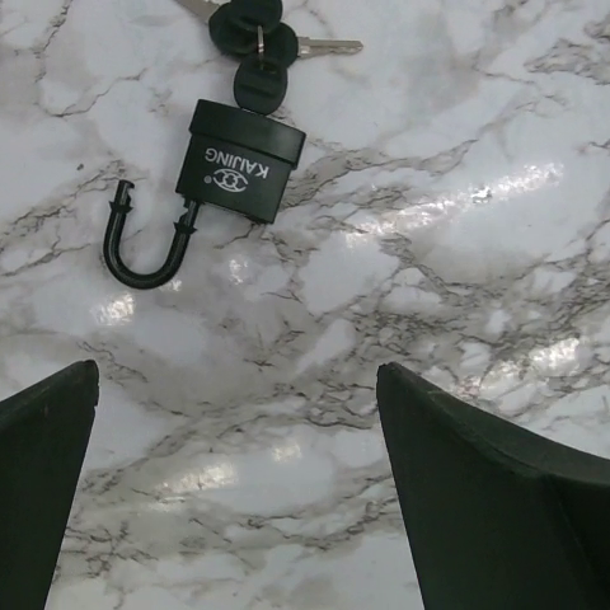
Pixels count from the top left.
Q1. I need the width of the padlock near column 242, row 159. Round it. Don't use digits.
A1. Two inches

